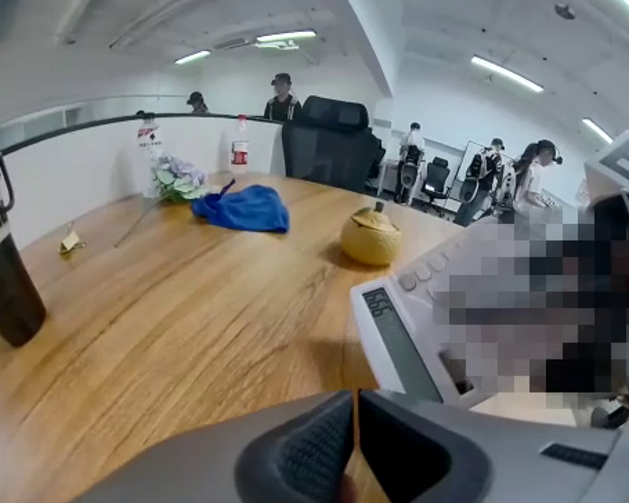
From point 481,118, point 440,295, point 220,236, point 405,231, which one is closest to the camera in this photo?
point 440,295

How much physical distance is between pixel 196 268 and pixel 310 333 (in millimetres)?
171

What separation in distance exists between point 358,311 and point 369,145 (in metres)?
1.119

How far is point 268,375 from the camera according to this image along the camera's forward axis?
14.2 centimetres

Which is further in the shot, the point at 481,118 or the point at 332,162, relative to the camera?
the point at 481,118

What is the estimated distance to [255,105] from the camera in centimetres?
418.0

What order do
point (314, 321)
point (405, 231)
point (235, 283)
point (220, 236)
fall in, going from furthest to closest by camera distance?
point (405, 231) > point (220, 236) > point (235, 283) > point (314, 321)

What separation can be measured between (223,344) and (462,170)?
4.849m

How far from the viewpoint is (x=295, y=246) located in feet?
1.087

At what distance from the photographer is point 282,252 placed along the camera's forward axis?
12.28 inches

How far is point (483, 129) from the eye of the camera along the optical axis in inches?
120.02

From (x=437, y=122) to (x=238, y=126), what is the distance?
4265 millimetres

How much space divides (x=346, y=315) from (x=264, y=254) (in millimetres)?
151

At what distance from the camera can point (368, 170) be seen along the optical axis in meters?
1.114

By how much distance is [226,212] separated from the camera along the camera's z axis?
0.374 metres

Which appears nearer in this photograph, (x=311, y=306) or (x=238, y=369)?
(x=238, y=369)

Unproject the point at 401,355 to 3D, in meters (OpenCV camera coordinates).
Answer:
(0.058, 0.070, 0.121)

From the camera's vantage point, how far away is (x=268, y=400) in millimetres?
125

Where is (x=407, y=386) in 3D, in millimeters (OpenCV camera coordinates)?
(58, 85, 106)

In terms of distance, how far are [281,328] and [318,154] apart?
1071 mm

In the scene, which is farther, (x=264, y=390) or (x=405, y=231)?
(x=405, y=231)

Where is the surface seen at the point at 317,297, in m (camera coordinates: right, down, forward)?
(0.002, 0.052, 0.230)

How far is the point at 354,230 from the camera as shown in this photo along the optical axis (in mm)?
292
